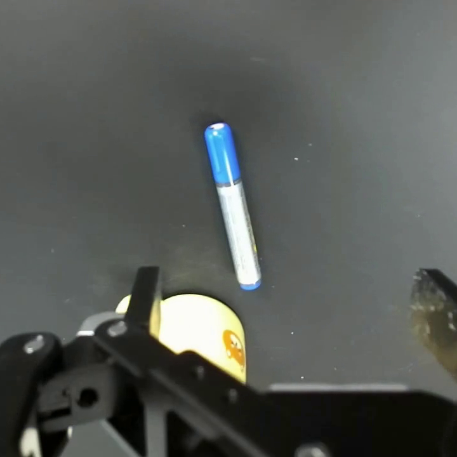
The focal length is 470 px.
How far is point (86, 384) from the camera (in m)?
0.113
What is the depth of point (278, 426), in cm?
7.5
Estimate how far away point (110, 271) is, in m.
0.383
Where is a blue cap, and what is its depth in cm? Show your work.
Pixel: (217, 132)
Endpoints: (216, 123), (227, 182)
Size in the image = sqrt((227 - 216)**2 + (182 - 123)**2) = 60 px
True size ~ 4.0 cm
Depth = focal length * true size / size in the image = 470 * 4.0 / 60 = 31.3 cm
